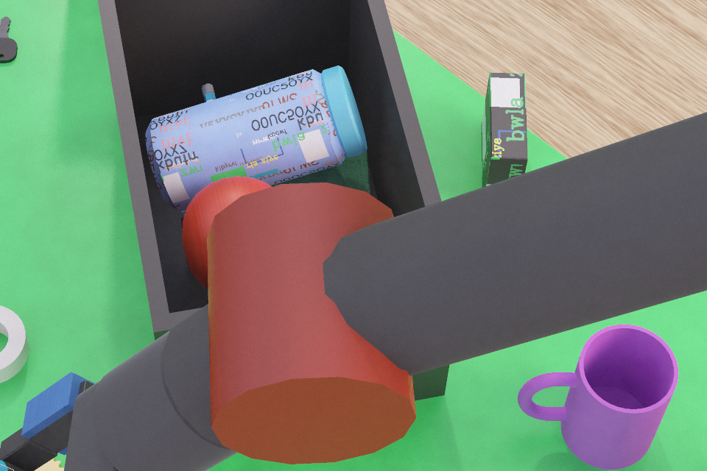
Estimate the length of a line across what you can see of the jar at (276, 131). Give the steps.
Real size ≈ 14.8 cm
Edges: (152, 170), (357, 107)
Apparent size = √((357 − 152)² + (170 − 107)²) = 214 px
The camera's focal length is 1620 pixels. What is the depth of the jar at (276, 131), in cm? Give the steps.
Depth = focal length × real size / apparent size = 1620 × 14.8 / 214 = 112.0 cm
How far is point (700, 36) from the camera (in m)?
2.461
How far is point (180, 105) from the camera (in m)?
1.304
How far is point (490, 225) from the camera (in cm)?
73.5
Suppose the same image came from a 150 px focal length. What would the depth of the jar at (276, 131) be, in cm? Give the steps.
Depth = focal length × real size / apparent size = 150 × 14.8 / 214 = 10.4 cm
